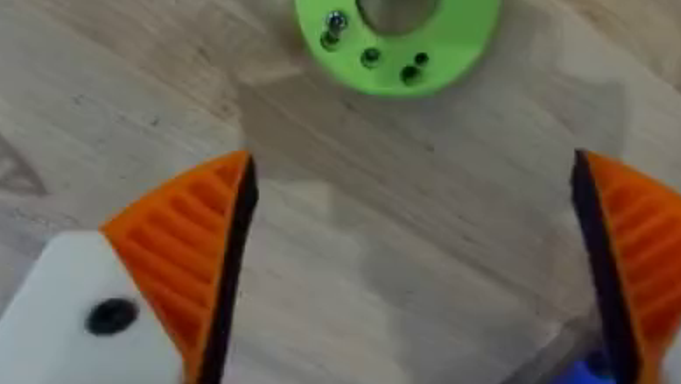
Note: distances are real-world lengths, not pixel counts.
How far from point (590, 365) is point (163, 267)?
245 mm

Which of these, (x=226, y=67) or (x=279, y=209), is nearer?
(x=226, y=67)

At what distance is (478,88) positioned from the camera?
300mm

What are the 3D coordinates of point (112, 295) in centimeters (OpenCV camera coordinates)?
(-5.5, 2.5, 16.7)

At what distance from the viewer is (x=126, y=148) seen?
315mm

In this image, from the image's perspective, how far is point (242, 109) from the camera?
30.7cm

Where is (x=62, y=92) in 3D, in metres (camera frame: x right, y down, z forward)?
(-0.126, -0.046, 0.306)

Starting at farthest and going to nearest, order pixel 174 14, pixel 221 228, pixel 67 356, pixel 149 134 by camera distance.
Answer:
1. pixel 149 134
2. pixel 174 14
3. pixel 221 228
4. pixel 67 356

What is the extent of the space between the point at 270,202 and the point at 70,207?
0.095 meters

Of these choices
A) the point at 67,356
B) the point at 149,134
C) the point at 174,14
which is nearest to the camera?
the point at 67,356

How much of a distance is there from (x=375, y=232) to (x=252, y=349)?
9.5 centimetres

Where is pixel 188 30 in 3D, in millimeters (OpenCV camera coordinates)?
(-68, -73, 293)

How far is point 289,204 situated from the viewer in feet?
1.066

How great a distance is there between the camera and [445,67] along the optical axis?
27.6 cm

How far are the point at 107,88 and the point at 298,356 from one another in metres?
0.170

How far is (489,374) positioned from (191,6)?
251 millimetres

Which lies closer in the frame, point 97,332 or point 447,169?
point 97,332

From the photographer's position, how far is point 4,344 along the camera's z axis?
6.03 inches

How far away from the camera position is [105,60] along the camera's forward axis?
0.982ft

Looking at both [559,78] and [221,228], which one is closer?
[221,228]

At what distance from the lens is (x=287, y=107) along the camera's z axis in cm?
30.6

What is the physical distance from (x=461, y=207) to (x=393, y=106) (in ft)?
0.212

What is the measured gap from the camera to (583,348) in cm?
35.7
